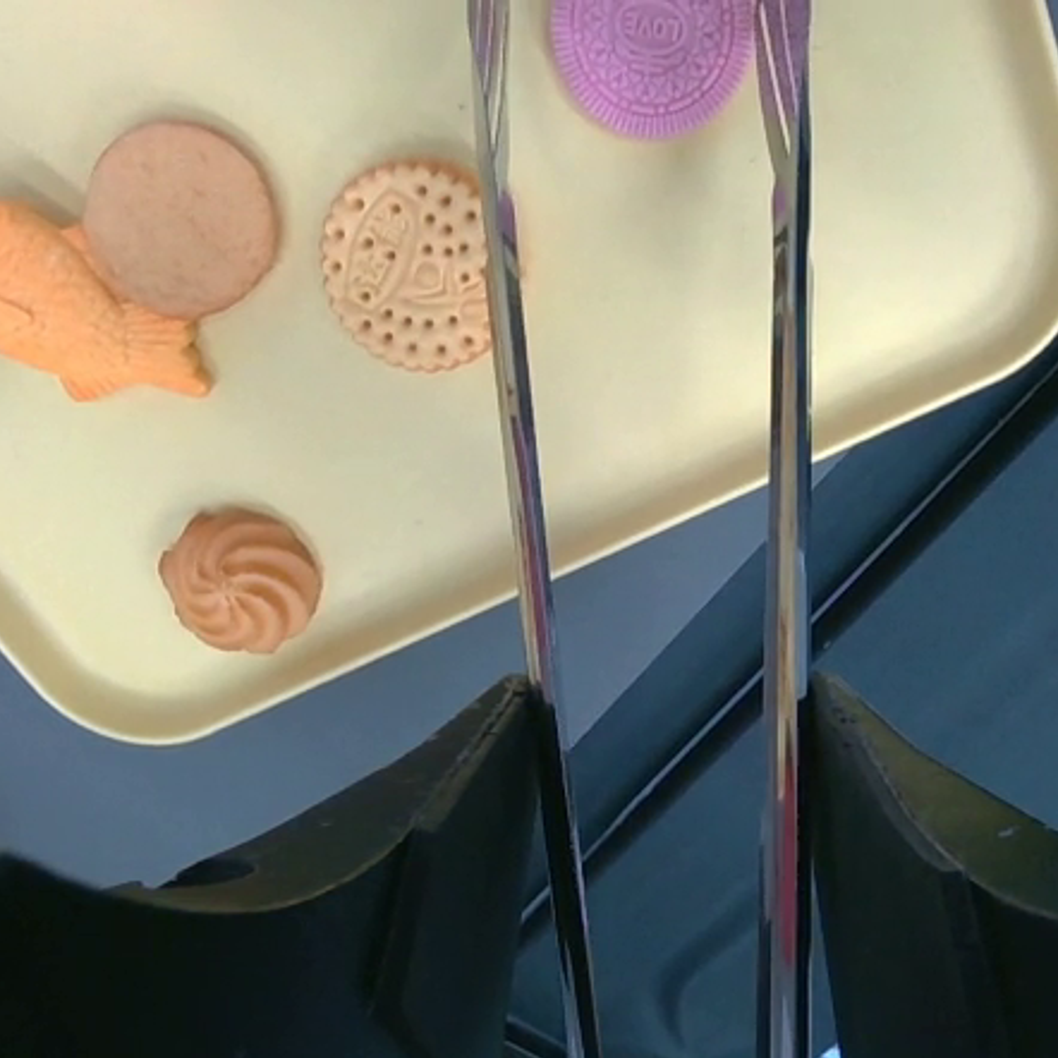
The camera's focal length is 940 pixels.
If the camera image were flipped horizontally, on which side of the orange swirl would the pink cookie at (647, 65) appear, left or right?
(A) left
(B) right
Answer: A
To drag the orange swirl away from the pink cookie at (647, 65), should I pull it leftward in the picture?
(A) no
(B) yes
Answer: B
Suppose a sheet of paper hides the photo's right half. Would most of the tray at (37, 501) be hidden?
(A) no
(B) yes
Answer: A
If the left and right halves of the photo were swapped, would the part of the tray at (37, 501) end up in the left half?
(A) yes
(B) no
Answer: B
